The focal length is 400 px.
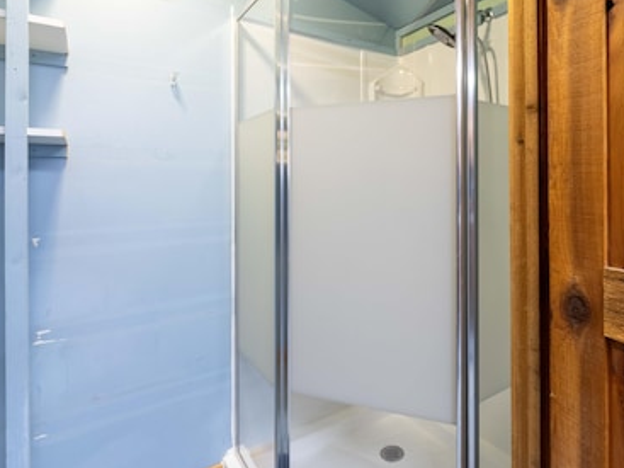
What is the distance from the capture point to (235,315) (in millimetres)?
1743

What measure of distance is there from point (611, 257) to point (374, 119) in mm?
785

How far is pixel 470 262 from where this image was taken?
109 cm

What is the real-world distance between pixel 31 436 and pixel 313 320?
968mm

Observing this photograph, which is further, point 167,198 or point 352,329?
point 167,198

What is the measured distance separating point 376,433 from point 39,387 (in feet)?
4.32

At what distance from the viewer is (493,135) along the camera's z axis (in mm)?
1129

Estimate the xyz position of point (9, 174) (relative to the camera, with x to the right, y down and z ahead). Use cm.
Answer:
(-76, -16, 113)

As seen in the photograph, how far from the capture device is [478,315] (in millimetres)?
1109

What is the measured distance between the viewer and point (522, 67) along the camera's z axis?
0.66 metres

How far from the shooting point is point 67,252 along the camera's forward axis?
1.47 meters

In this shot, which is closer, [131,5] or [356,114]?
[356,114]

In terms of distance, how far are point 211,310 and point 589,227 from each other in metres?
1.44

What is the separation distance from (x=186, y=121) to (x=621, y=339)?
60.7 inches

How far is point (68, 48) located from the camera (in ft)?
4.61

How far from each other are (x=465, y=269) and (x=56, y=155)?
53.3 inches

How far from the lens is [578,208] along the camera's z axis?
1.87 ft

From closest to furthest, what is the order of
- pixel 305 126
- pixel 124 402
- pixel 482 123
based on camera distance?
pixel 482 123 < pixel 305 126 < pixel 124 402

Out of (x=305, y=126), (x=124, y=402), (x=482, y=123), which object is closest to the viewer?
(x=482, y=123)

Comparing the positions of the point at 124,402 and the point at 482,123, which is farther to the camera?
the point at 124,402

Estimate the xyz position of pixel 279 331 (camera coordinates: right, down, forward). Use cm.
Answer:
(-9, 32, 139)

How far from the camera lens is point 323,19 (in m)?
1.57

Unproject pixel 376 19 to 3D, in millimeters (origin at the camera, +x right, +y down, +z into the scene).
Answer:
(292, -936, 1681)
